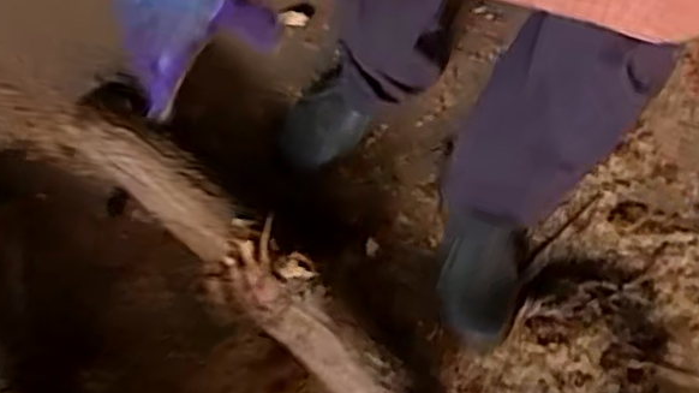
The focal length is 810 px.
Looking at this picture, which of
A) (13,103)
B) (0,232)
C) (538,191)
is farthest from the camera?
(13,103)

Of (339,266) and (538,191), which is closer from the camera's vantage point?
(538,191)

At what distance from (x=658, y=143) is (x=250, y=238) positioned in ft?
1.717

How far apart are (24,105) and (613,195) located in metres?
0.712

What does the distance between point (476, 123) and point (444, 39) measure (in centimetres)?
13.6

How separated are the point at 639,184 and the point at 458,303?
1.000ft

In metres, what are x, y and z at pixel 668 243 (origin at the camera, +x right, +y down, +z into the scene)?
(0.369, 0.055, 0.962)

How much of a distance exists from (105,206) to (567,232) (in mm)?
537

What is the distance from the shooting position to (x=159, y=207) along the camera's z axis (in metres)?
0.877

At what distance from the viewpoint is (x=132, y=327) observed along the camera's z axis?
84.7 cm

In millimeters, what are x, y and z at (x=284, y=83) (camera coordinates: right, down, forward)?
(-82, -141, 1011)

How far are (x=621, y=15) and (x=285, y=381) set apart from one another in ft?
1.688

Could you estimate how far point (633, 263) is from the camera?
0.948 metres

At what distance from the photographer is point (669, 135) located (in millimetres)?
1016

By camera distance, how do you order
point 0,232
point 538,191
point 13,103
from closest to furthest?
point 538,191
point 0,232
point 13,103

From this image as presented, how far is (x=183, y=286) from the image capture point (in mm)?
879

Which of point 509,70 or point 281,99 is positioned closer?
point 509,70

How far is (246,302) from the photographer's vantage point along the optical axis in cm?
83.7

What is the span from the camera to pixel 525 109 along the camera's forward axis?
75.0cm

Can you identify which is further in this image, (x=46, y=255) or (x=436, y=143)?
(x=436, y=143)

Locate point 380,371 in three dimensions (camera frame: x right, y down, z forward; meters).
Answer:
(0.030, 0.176, 0.812)

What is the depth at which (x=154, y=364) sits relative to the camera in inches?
33.44

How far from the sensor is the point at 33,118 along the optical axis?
95.0 cm
